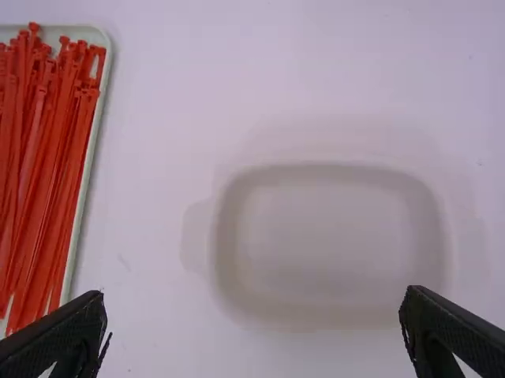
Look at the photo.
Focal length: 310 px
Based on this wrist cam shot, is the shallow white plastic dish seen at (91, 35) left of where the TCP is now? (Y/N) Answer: Y
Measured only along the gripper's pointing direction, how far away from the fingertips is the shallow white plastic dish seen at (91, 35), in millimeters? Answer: 319 millimeters
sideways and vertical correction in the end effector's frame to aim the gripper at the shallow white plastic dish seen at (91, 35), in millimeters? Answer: 185 millimeters to the left and 82 millimeters up
